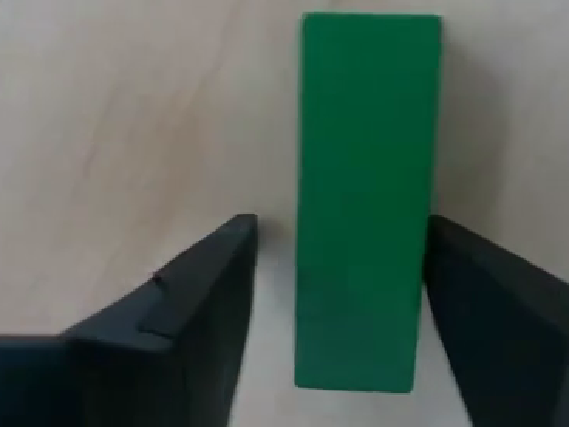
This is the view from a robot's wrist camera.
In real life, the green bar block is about 7.0 cm long.
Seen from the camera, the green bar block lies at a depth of 8.3 cm.
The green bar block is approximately 2.3 cm in width.
